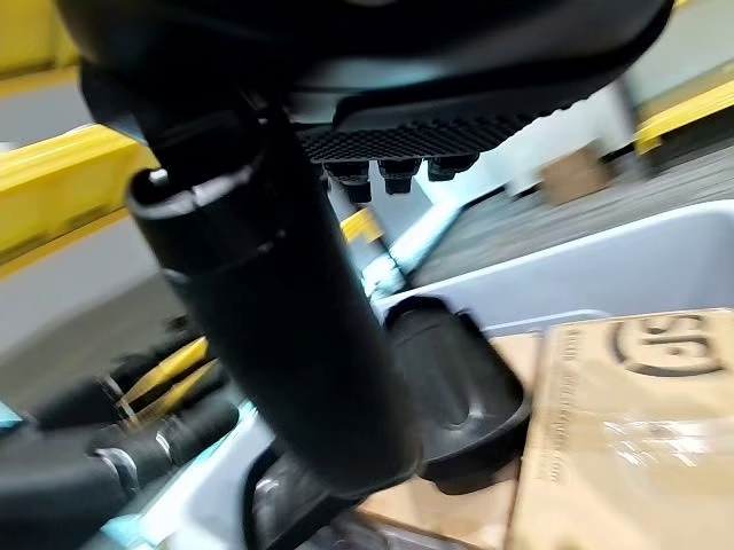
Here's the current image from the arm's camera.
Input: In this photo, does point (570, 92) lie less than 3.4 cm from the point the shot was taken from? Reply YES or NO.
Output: NO
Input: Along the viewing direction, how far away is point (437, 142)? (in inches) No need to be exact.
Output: 3 in
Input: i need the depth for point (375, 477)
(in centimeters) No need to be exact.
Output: 9 cm
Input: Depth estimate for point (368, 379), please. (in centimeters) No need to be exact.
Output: 8 cm
